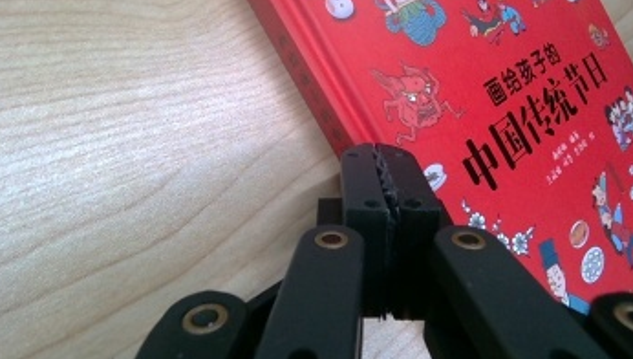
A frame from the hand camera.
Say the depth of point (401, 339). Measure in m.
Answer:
Roughly 0.111 metres
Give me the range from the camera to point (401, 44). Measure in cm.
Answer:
Roughly 10.7 centimetres
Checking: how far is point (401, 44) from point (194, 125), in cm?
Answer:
Roughly 5.9 centimetres
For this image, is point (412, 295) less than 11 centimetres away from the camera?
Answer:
Yep
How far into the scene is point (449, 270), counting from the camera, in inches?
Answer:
Roughly 2.5 inches
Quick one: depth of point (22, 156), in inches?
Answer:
Roughly 3.2 inches
